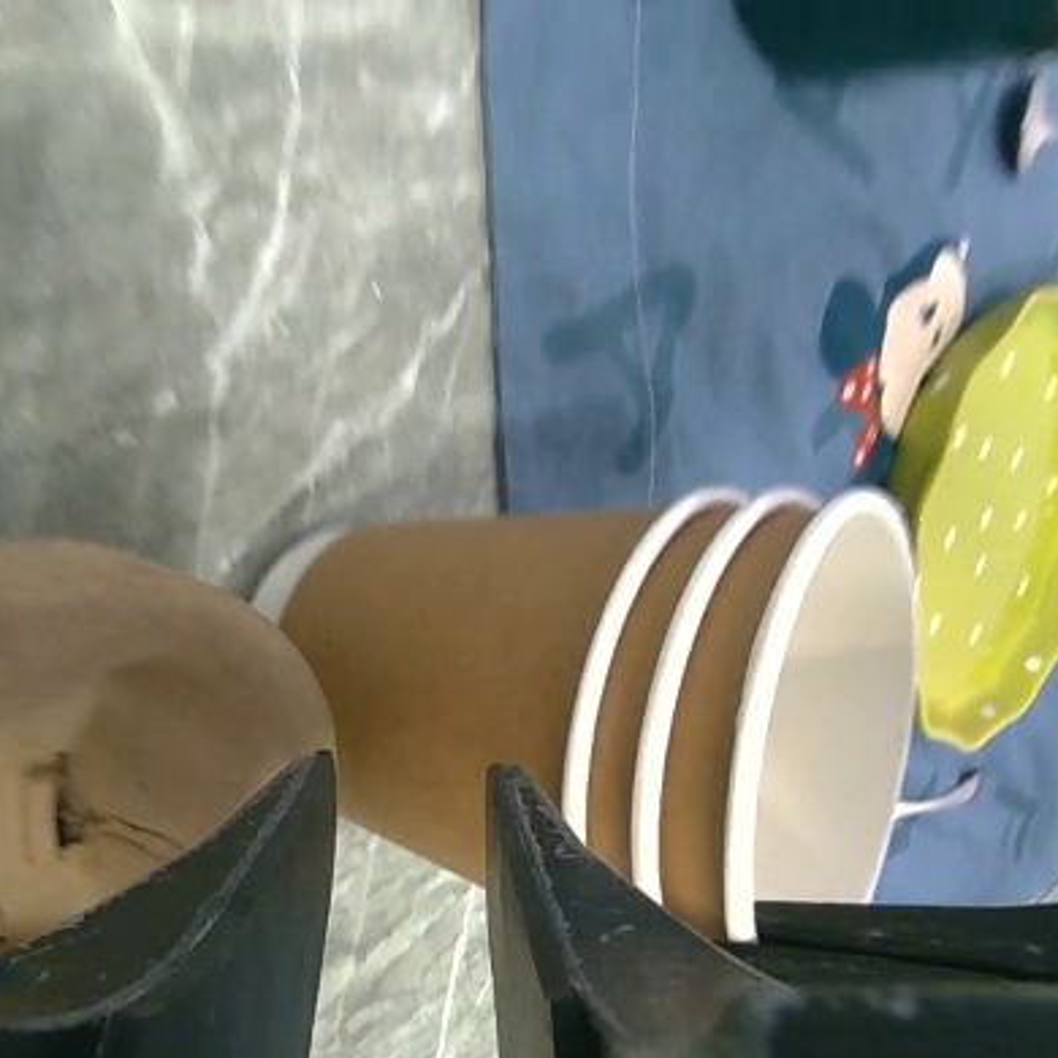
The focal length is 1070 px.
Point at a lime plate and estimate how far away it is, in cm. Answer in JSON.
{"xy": [1010, 467], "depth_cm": 44.9}
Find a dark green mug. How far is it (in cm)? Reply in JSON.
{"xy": [931, 39], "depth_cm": 25.8}
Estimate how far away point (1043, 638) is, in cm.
50.0
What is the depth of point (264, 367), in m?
0.224
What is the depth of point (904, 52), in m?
0.268
